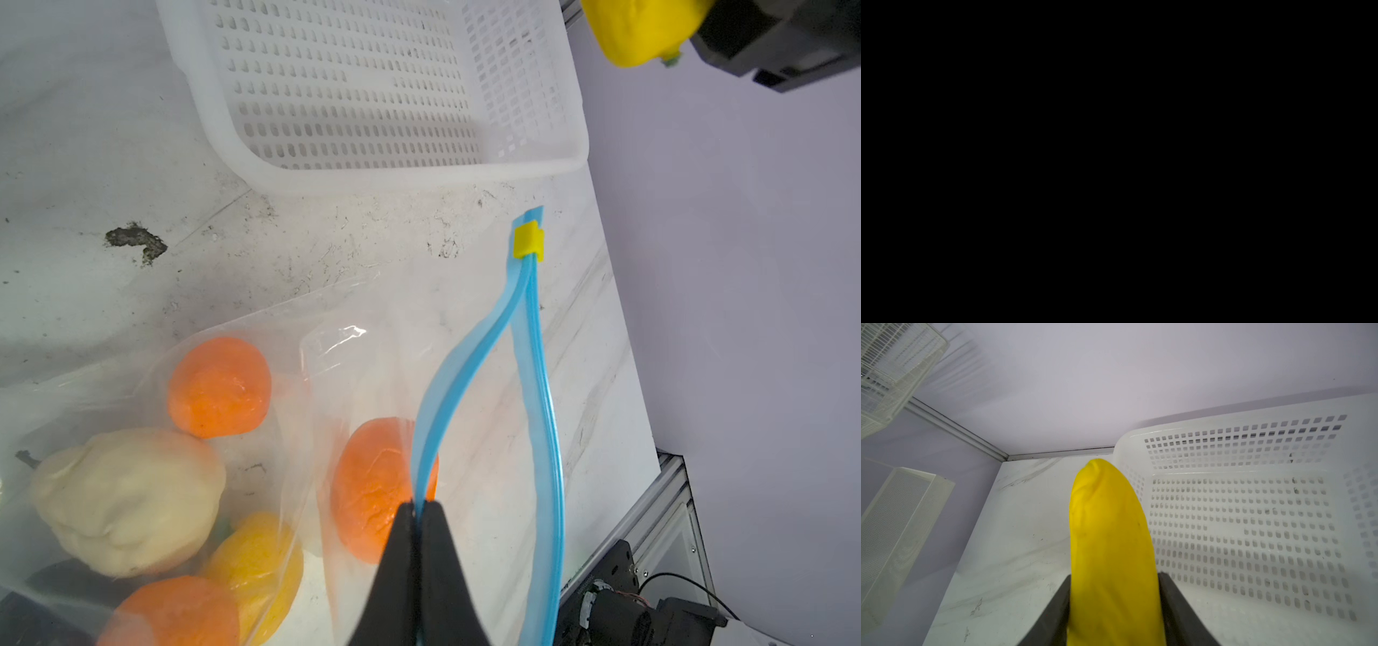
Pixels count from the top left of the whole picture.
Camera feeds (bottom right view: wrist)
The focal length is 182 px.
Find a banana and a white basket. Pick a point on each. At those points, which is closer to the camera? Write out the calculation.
Banana: pixel (1107, 524), depth ~ 7.4 cm
White basket: pixel (1253, 420), depth ~ 24.4 cm
Depths: 7.4 < 24.4
Closer: banana
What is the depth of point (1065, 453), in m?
0.568
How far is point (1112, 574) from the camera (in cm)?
6.7
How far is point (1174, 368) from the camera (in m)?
0.271
